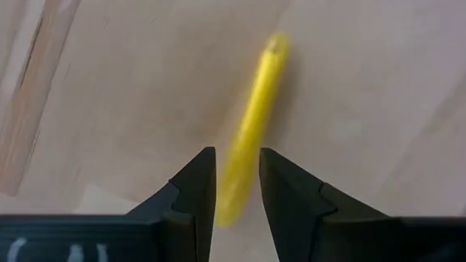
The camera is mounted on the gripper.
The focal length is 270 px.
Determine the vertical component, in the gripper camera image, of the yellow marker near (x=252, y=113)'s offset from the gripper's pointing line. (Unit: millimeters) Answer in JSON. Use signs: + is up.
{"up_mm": 14}
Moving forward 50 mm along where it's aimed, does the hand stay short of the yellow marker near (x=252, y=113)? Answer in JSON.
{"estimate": false}
